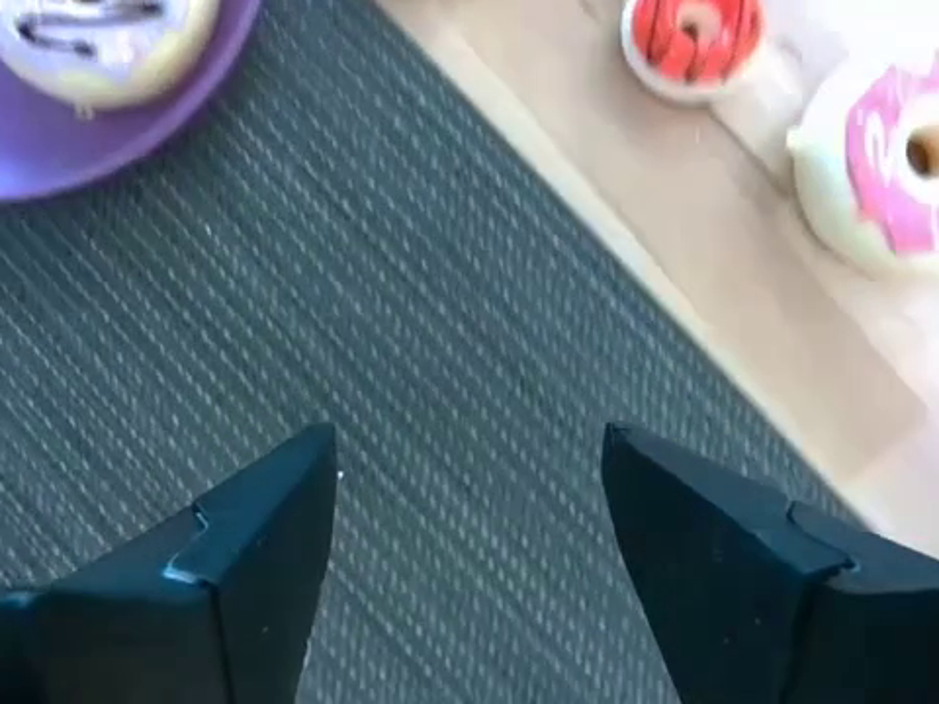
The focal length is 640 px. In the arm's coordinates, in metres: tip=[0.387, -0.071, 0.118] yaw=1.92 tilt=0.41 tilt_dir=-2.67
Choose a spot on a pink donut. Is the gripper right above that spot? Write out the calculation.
Pink donut: pixel (932, 145)
Going straight down, the gripper lands at: (469, 419)
Error right in the image ≈ 0.164 m
Error up in the image ≈ 0.100 m
Image right, in the arm's axes = (cos(yaw), sin(yaw)) = (cos(1.92), sin(1.92)) = (-0.342, 0.940)
Image up, in the arm's axes = (-sin(yaw), cos(yaw)) = (-0.940, -0.342)
Move = error right × image right + error up × image up = 0.164 × (-0.342, 0.940) + 0.100 × (-0.940, -0.342) = (-0.150, 0.120) m
Goal = tip + move = (0.387, -0.071) + (-0.150, 0.120) = (0.237, 0.049) m
Length of the move = √((-0.150)² + 0.120²) = 0.192 m
Lined up (within 0.02 m)? 0.192 ≥ 0.02, so no
